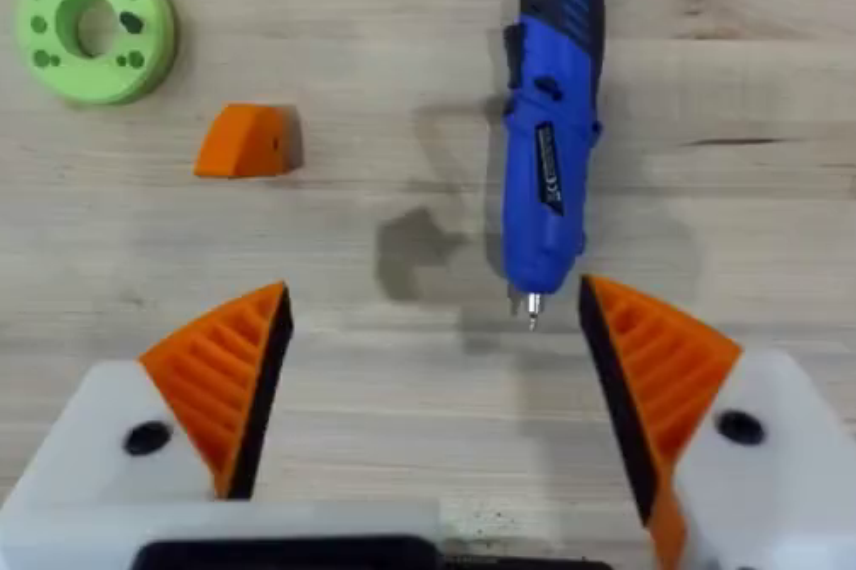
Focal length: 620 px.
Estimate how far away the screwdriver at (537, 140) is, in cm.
34.1
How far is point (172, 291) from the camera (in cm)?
40.5
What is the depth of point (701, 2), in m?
0.358
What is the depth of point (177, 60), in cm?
38.0
